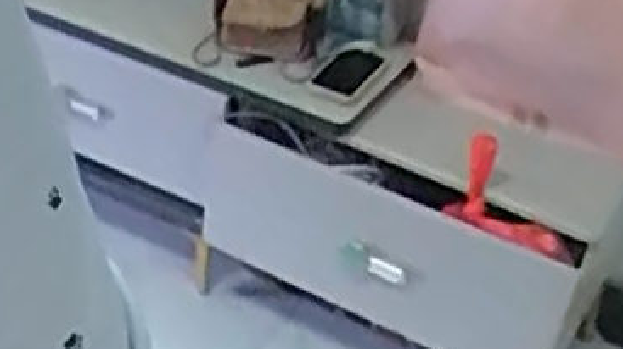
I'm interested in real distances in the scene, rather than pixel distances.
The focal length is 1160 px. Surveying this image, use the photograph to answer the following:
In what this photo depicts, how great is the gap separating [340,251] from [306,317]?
285 mm

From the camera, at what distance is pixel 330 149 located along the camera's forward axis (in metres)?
1.846

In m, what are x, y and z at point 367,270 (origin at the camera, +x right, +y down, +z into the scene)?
(0.087, 0.150, 1.831)

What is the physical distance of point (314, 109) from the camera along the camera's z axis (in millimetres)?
1862

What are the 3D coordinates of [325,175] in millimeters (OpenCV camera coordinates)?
(21, 1, 1818)

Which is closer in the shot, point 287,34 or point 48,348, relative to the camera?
point 48,348

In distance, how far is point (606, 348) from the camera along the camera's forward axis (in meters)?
2.154

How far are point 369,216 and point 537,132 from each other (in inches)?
13.81

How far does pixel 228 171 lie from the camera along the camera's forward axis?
190.7 cm

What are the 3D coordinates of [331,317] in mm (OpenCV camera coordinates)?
(36, 254, 2074)

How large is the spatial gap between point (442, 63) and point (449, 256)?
0.460 m

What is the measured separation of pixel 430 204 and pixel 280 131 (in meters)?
0.271

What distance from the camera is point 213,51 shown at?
6.225 ft

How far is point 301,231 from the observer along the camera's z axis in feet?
6.109

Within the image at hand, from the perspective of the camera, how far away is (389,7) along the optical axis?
6.301 feet

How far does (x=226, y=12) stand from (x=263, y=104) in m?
0.160

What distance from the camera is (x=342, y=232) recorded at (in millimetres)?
1831

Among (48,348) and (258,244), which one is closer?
(48,348)

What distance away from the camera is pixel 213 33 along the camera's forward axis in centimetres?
188.6

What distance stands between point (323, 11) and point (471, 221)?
0.414m
